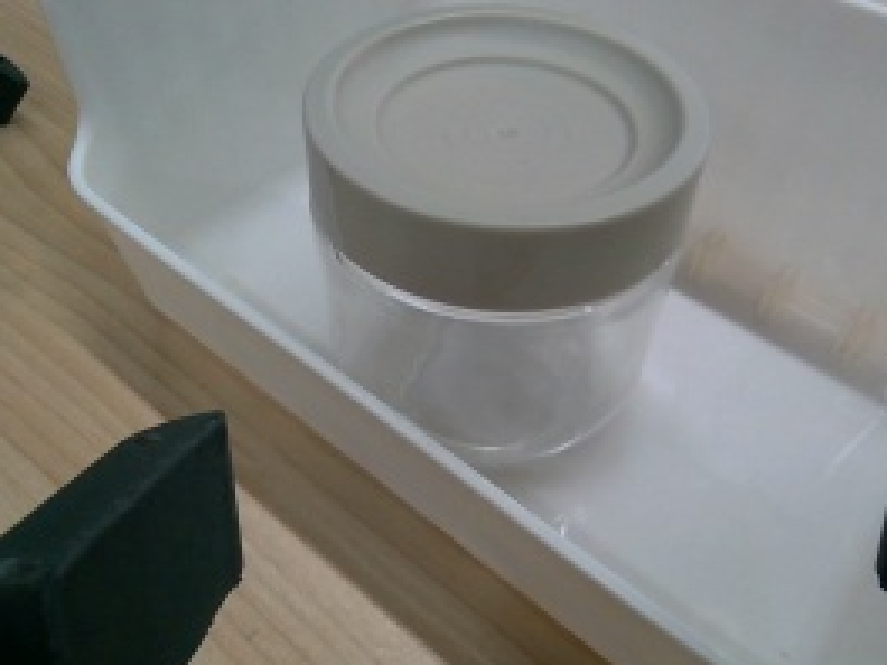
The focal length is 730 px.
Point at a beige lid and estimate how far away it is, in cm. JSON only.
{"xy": [512, 129], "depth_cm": 14.7}
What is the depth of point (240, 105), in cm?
22.7
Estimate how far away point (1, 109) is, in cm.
27.9
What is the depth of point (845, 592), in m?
0.18
